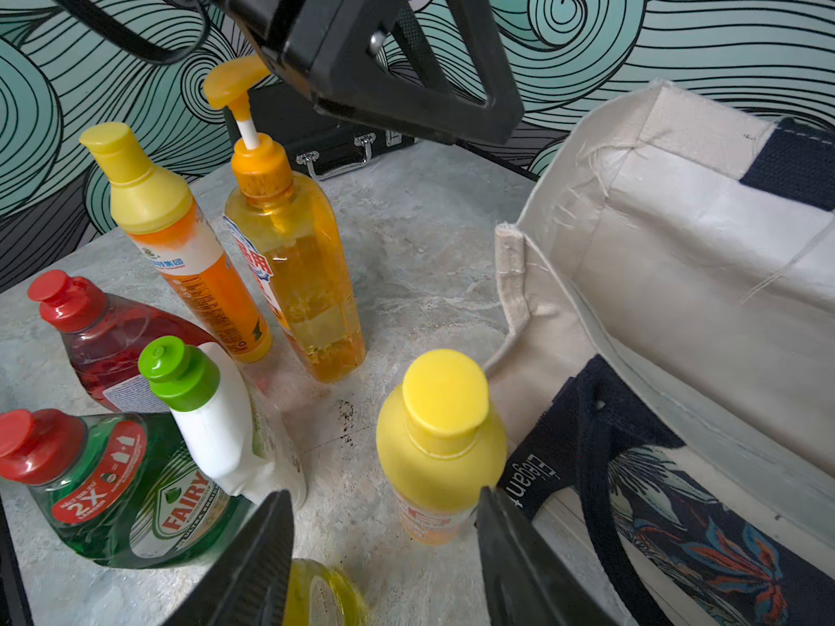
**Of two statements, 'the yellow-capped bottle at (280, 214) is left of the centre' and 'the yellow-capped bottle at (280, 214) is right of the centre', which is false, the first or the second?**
the second

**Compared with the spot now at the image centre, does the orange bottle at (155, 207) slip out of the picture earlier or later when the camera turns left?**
later

